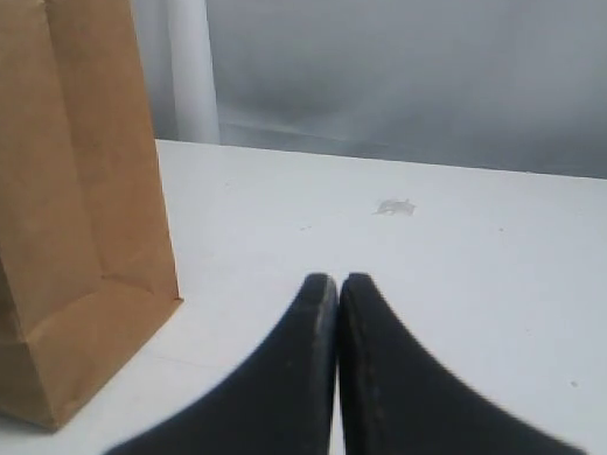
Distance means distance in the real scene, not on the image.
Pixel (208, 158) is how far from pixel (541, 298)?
approx. 47.5 centimetres

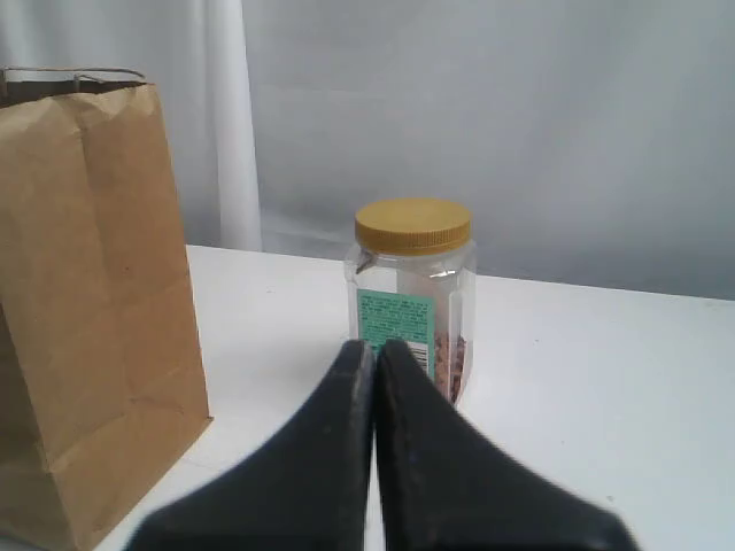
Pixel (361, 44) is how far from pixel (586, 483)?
approx. 56.0 centimetres

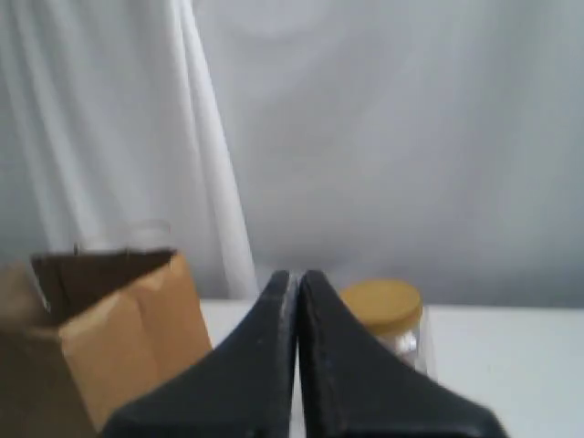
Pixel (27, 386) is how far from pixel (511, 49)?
approx. 65.3 centimetres

